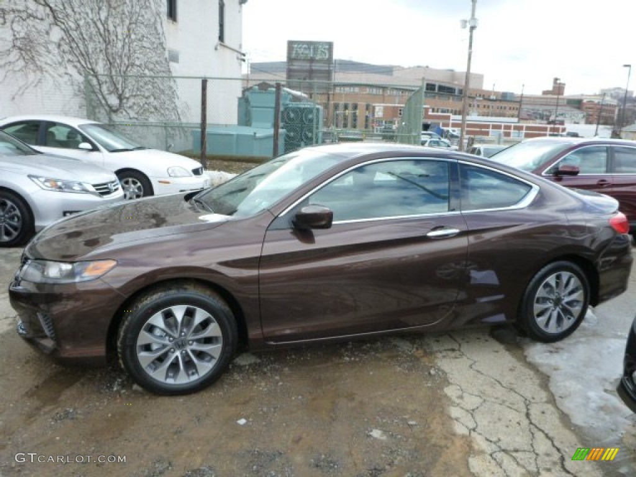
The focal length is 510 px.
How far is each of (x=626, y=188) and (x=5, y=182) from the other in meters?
7.93

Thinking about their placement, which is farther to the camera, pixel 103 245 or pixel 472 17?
pixel 472 17

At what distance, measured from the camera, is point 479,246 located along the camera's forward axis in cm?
353

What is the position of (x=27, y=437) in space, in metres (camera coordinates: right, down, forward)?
(-1.52, 1.04, 2.66)

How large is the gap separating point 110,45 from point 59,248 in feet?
40.3

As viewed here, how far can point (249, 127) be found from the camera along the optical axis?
18656 millimetres

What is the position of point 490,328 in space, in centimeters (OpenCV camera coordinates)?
(146, 76, 428)

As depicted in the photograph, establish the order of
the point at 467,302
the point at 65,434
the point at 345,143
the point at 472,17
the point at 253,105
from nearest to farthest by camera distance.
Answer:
1. the point at 65,434
2. the point at 467,302
3. the point at 345,143
4. the point at 253,105
5. the point at 472,17

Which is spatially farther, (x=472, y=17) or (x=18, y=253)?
(x=472, y=17)

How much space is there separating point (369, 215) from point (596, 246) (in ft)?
6.12

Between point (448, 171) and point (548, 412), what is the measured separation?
1703 mm

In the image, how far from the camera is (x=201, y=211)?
353 centimetres

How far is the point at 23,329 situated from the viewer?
10.2ft

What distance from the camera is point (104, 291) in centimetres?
284

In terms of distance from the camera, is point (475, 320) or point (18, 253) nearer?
point (475, 320)

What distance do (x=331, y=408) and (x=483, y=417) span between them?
2.93 feet

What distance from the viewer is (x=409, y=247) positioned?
133 inches

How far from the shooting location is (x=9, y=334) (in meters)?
3.79

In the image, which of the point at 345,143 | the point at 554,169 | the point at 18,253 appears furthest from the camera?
the point at 554,169

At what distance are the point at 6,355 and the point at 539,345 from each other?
3858 millimetres

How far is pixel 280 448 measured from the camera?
104 inches

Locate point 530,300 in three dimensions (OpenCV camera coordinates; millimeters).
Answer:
(1574, 462, 3766)

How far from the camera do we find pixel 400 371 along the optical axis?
3463mm
